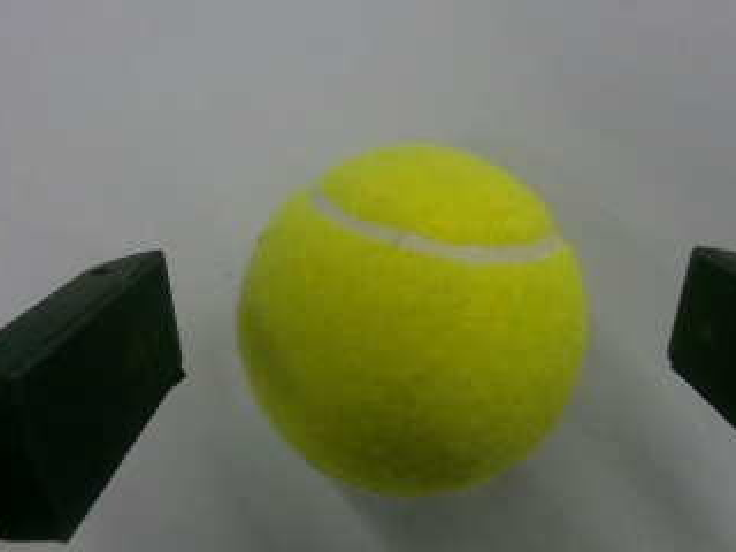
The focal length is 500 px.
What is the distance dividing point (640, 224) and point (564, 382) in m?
0.068

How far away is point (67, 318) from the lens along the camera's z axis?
0.068 m

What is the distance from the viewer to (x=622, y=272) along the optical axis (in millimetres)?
129

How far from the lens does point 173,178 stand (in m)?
0.150

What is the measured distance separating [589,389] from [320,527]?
78 millimetres

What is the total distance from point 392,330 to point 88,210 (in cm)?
12.2

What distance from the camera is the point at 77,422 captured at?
65 mm

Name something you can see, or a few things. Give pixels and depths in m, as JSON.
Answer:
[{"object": "tennis ball", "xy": [412, 316], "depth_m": 0.071}]

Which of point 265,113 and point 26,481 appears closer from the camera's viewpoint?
point 26,481

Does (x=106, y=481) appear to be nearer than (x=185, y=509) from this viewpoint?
Yes

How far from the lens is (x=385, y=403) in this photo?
7.2cm

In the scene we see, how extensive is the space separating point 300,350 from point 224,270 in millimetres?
75

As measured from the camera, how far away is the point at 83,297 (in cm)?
7.3

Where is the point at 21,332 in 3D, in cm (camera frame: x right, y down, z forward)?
(-4.4, 0.7, 6.5)

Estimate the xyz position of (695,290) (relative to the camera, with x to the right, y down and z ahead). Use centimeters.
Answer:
(5.5, 0.3, 8.2)

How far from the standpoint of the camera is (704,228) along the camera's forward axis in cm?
12.8

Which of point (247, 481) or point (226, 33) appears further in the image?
point (226, 33)

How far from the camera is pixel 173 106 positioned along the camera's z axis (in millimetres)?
153
